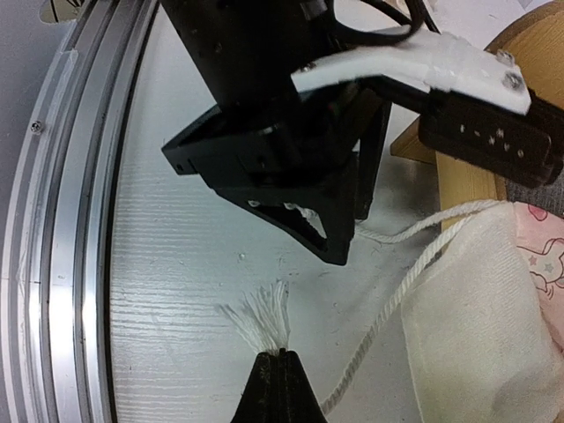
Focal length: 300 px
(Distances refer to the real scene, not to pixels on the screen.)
Between the point at (529, 293) and the point at (144, 278), the distance is 0.221 m.
From the viewpoint of this photo, the point at (529, 293) is 0.101 m away.
Looking through the camera, the point at (144, 278) is about 0.188 m away.
In this image, the point at (280, 274) is behind the point at (211, 62) by roughly 0.105 m.
The distance from the camera to the point at (70, 177) is 0.187 m.
From where the picture was taken, the point at (411, 204) is about 0.228 m away.
Taking depth into account, the point at (211, 62) and the point at (280, 274) are 0.143 m apart.
From where the picture was taken, the point at (29, 281) is about 0.163 m away.
